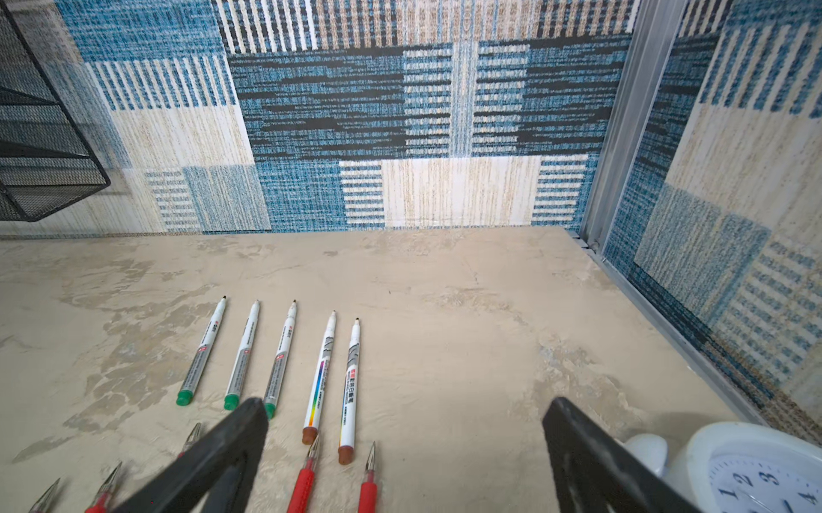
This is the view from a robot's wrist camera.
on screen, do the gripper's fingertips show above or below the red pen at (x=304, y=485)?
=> The gripper's fingertips appear above the red pen at (x=304, y=485) in the picture.
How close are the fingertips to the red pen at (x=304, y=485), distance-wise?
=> Something like 14.1 cm.
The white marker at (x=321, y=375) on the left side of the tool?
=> yes
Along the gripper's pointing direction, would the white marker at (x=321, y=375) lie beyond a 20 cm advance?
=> no
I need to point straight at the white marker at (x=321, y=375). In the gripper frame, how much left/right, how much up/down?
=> Shift 7.1 cm left and 11.3 cm down.
